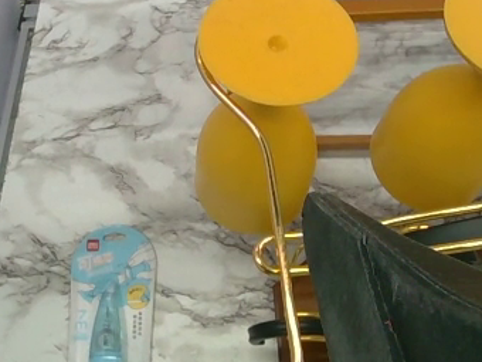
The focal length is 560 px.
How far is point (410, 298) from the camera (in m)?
0.087
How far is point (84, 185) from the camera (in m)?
0.566
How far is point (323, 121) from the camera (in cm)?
56.2
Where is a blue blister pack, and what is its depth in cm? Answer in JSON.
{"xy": [112, 321], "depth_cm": 48.6}
